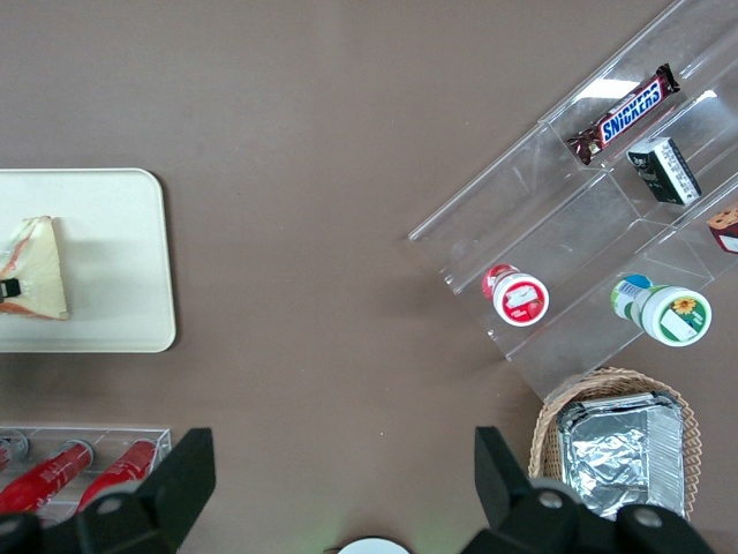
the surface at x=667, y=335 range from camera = 38.2 centimeters
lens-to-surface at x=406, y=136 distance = 57.4 centimeters
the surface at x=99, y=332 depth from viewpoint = 63.8 centimeters
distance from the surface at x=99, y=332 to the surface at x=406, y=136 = 49.6 centimeters
